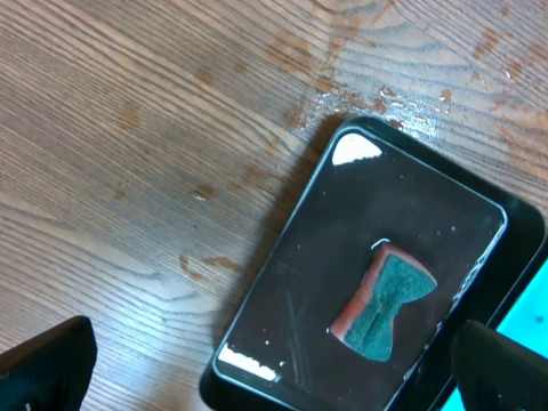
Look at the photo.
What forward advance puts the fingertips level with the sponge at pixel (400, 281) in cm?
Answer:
19.4
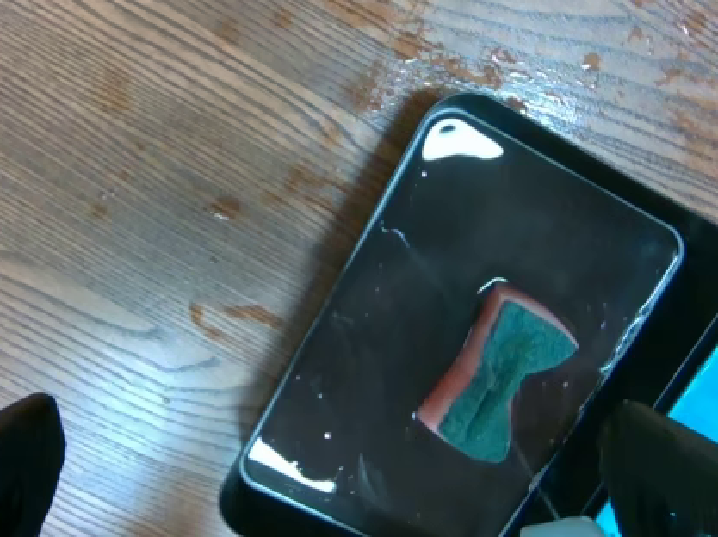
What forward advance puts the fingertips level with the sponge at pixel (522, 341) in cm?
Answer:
19.5
